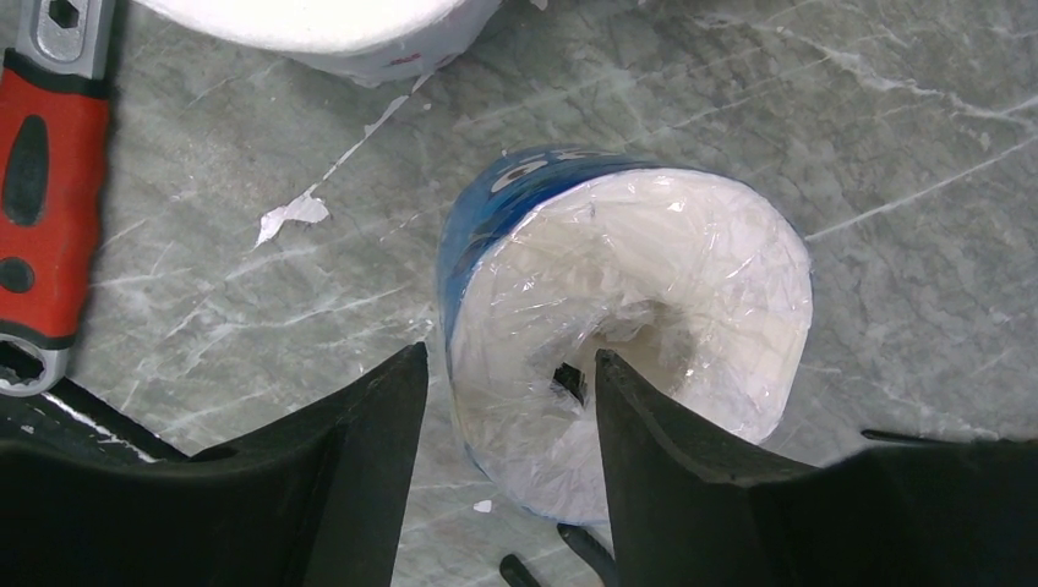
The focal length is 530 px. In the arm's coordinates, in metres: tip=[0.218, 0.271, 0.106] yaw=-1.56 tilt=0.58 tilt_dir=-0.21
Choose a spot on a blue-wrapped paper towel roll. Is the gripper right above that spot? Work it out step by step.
Blue-wrapped paper towel roll: pixel (615, 251)
Going straight down, the gripper lands at: (508, 357)
Offset right in the picture ~ 0.028 m
Offset up in the picture ~ 0.031 m
Picture right, in the arm's axes = (cos(yaw), sin(yaw)) = (cos(-1.56), sin(-1.56)) = (0.011, -1.000)
Picture up, in the arm's axes = (-sin(yaw), cos(yaw)) = (1.000, 0.011)
Move = offset right * picture right + offset up * picture up = 0.028 * (0.011, -1.000) + 0.031 * (1.000, 0.011) = (0.031, -0.028) m
New position = tip + move = (0.218, 0.271) + (0.031, -0.028) = (0.249, 0.243) m
Distance to move = sqrt(0.031**2 + (-0.028)**2) = 0.042 m
Lined up (within 0.02 m)? 0.042 >= 0.02, so no
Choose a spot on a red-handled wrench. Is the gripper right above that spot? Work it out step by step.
Red-handled wrench: pixel (52, 82)
Going straight down, the gripper lands at: (508, 357)
Offset right in the picture ~ -0.149 m
Offset up in the picture ~ 0.077 m
Picture right, in the arm's axes = (cos(yaw), sin(yaw)) = (cos(-1.56), sin(-1.56)) = (0.011, -1.000)
Picture up, in the arm's axes = (-sin(yaw), cos(yaw)) = (1.000, 0.011)
Move = offset right * picture right + offset up * picture up = -0.149 * (0.011, -1.000) + 0.077 * (1.000, 0.011) = (0.075, 0.150) m
New position = tip + move = (0.218, 0.271) + (0.075, 0.150) = (0.293, 0.421) m
Distance to move = sqrt(0.075**2 + 0.150**2) = 0.168 m
Lined up (within 0.02 m)? 0.168 >= 0.02, so no
